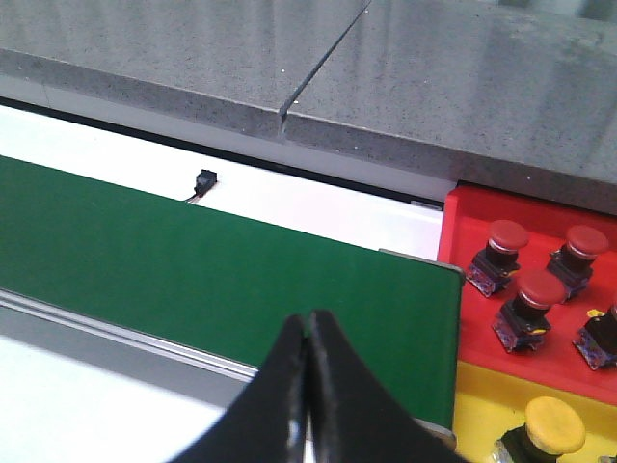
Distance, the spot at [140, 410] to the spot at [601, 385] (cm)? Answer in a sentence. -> The vector from the spot at [140, 410] to the spot at [601, 385] has a length of 39.3 cm.
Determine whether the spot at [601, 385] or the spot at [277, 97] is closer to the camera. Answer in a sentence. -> Depth-wise, of the spot at [601, 385] and the spot at [277, 97], the nearer is the spot at [601, 385].
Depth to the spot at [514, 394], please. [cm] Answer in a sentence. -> Along the camera's viewing axis, the spot at [514, 394] is 39.5 cm out.
